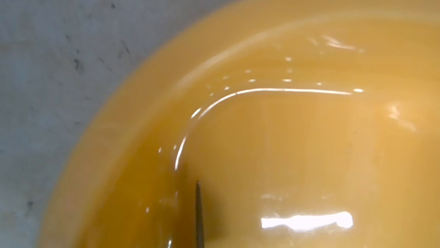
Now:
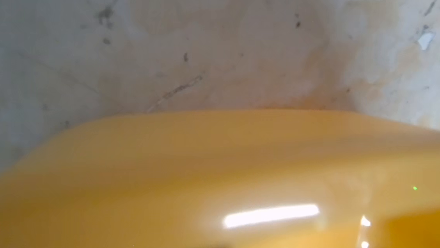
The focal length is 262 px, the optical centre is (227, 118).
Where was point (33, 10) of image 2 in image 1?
[204, 6]
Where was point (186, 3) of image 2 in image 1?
[307, 4]
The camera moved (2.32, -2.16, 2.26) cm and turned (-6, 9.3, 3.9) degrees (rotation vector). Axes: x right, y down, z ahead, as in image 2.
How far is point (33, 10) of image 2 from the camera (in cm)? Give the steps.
Same point in image 1: (204, 6)
Lens distortion: small, but non-square pixels can throw off triangulation
Estimated depth ~ 6.7 cm
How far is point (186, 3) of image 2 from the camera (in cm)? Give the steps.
Same point in image 1: (307, 4)
Lens distortion: small, but non-square pixels can throw off triangulation
Estimated depth ~ 7.7 cm
